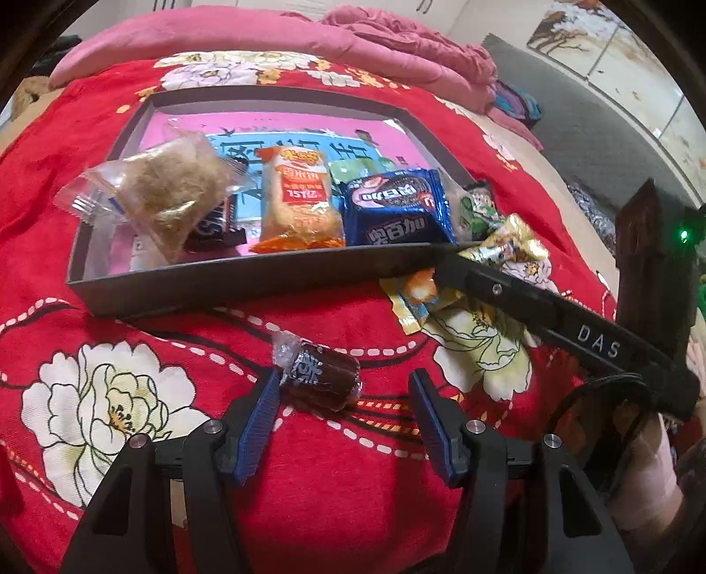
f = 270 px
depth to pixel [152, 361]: 9.5 cm
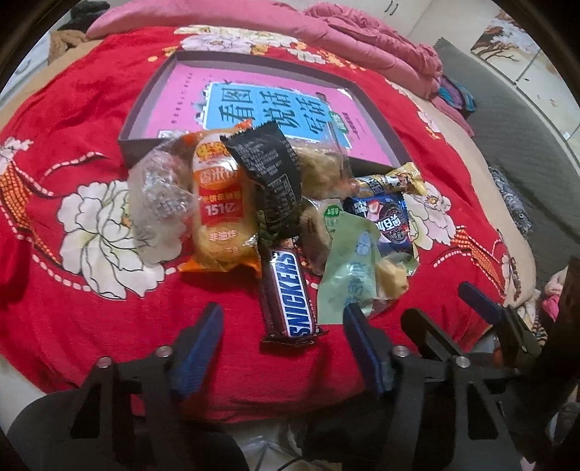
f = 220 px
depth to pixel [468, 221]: 26.7 cm
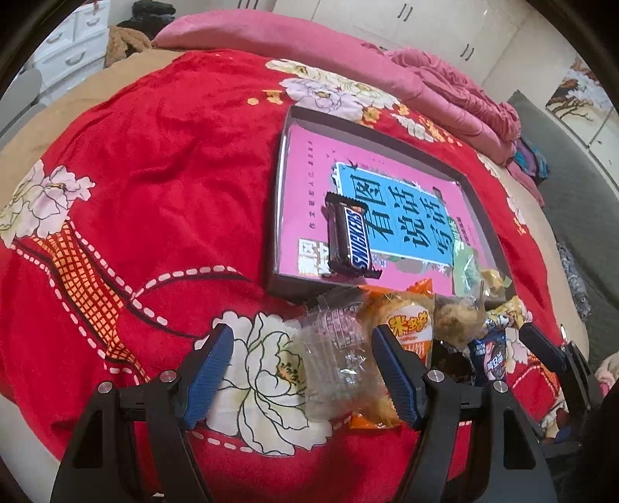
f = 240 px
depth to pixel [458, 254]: 24.1 cm
